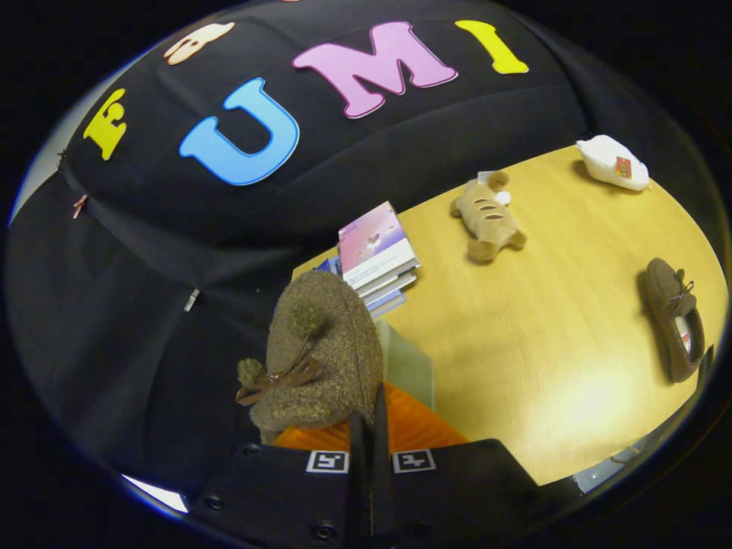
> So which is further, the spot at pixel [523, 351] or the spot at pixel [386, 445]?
The farther one is the spot at pixel [523, 351].
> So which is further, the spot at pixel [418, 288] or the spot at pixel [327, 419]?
The farther one is the spot at pixel [418, 288].
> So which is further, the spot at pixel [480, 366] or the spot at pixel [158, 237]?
The farther one is the spot at pixel [158, 237].
